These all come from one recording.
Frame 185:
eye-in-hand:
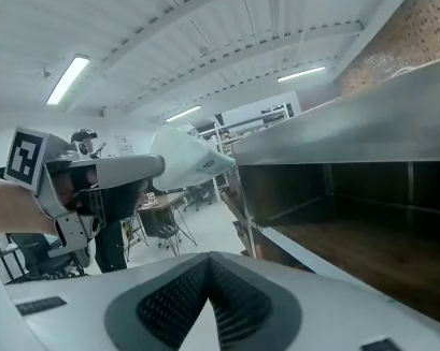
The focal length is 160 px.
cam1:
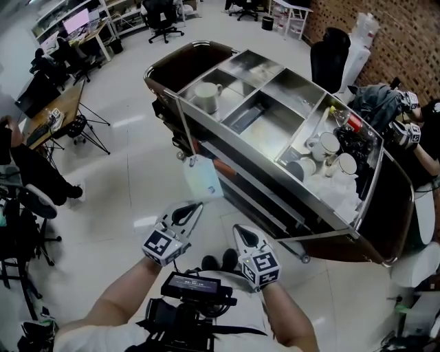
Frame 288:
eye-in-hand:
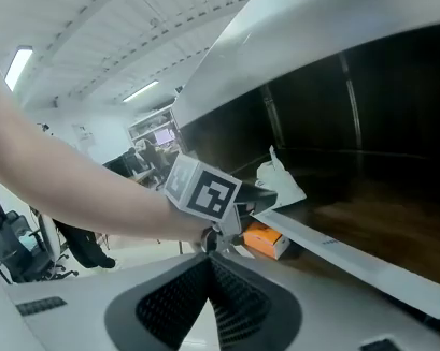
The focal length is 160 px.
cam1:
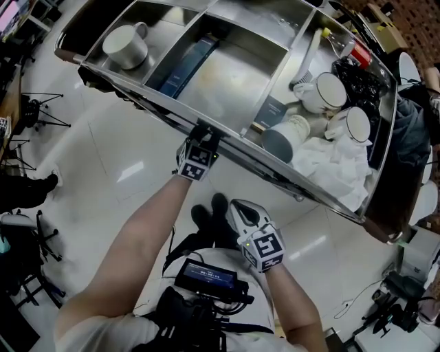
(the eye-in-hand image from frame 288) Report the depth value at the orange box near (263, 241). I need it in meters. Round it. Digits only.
0.5

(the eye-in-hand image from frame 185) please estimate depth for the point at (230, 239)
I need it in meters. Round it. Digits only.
2.1

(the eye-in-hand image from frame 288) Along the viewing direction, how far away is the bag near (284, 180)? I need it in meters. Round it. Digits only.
0.3

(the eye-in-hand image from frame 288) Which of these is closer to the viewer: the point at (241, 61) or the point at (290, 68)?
point at (290, 68)

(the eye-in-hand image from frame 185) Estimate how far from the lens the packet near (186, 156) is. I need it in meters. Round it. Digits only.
0.2

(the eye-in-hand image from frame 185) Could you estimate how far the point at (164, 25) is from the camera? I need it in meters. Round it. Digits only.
1.3

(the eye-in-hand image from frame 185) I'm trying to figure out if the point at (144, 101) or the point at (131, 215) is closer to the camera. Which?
point at (131, 215)

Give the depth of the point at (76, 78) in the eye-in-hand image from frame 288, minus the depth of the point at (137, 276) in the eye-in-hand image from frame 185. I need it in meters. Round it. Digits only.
2.0

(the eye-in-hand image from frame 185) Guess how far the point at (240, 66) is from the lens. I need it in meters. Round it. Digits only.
2.7

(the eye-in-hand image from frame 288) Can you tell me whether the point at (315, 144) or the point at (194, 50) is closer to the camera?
point at (315, 144)

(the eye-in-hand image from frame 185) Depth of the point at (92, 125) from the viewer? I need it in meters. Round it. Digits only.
2.8

